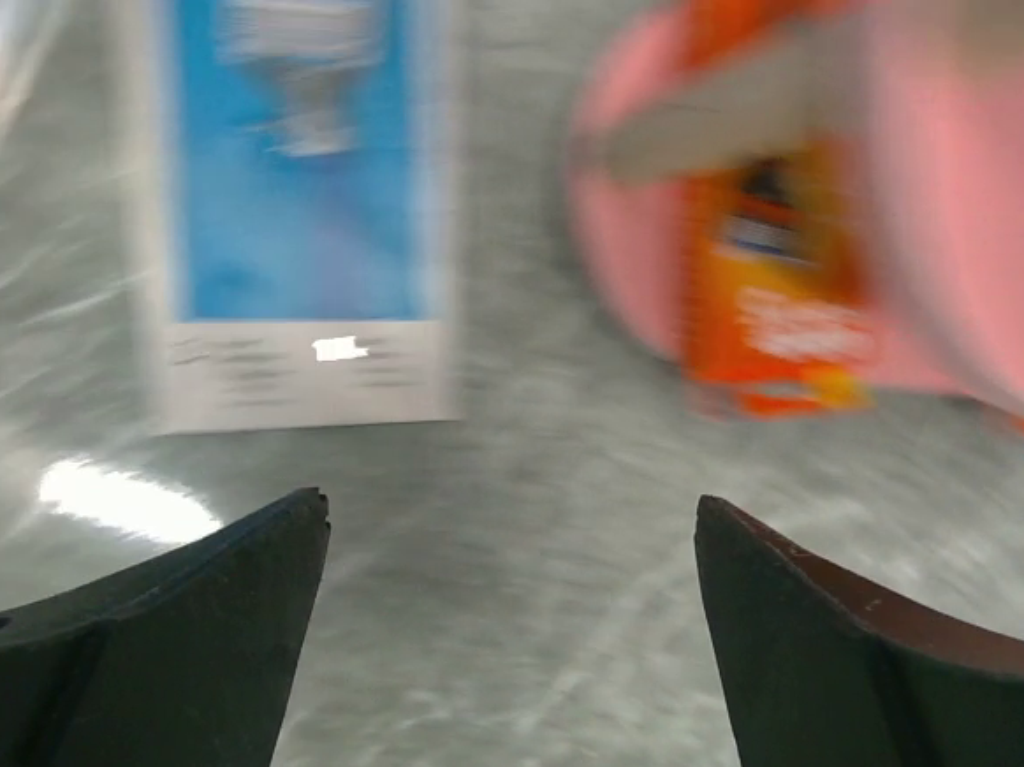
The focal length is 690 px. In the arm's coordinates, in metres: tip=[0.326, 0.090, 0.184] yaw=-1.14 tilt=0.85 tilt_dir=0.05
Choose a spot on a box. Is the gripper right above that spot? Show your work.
Box: at (291, 124)
Where the gripper would land: (377, 426)
Offset right in the picture ≈ -0.036 m
Offset up in the picture ≈ 0.116 m
Picture right, in the arm's axes = (cos(yaw), sin(yaw)) = (cos(-1.14), sin(-1.14)) = (0.418, -0.909)
Picture up, in the arm's axes = (-sin(yaw), cos(yaw)) = (0.909, 0.418)
Move = offset right · picture right + offset up · picture up = -0.036 · (0.418, -0.909) + 0.116 · (0.909, 0.418) = (0.090, 0.081) m
Goal = tip + move = (0.326, 0.090) + (0.090, 0.081) = (0.416, 0.171) m
Distance to move = √(0.090² + 0.081²) = 0.121 m
Lined up (within 0.02 m)? 0.121 ≥ 0.02, so no
